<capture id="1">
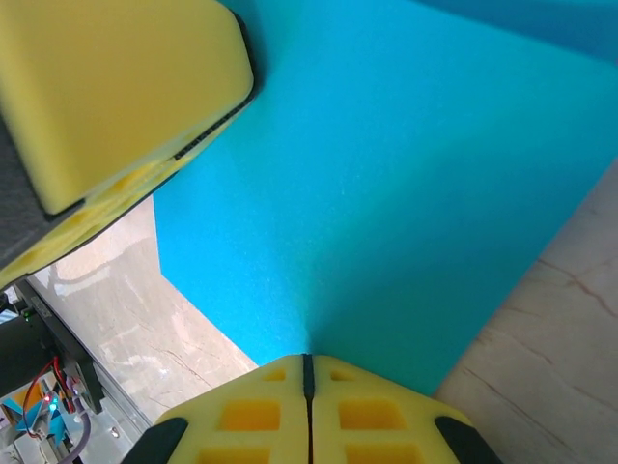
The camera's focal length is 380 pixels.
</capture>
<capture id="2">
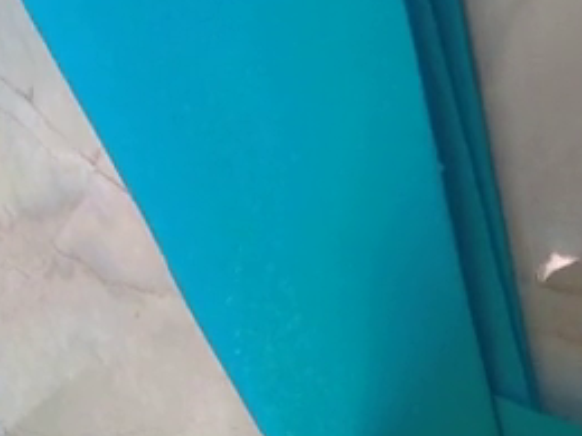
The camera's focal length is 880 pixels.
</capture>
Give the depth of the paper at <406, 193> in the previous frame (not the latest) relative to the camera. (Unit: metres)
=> The estimated depth of the paper at <406, 193> in the previous frame (not the latest) from the camera is 0.059 meters.
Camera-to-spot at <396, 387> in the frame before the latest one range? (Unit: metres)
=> Measured from the camera, the spot at <396, 387> in the frame before the latest one is 0.073 meters away.
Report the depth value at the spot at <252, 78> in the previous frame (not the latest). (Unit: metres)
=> Along the camera's viewing axis, the spot at <252, 78> in the previous frame (not the latest) is 0.068 meters out.
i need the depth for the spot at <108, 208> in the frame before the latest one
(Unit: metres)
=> The range from the camera to the spot at <108, 208> in the frame before the latest one is 0.073 meters.
